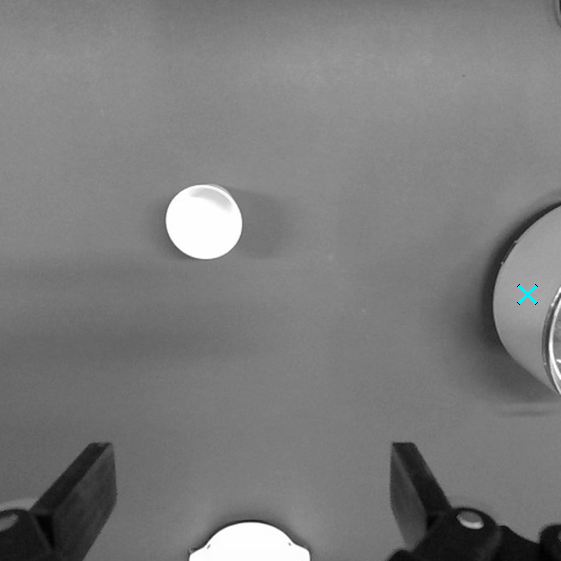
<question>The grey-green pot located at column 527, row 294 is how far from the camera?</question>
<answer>528 millimetres</answer>
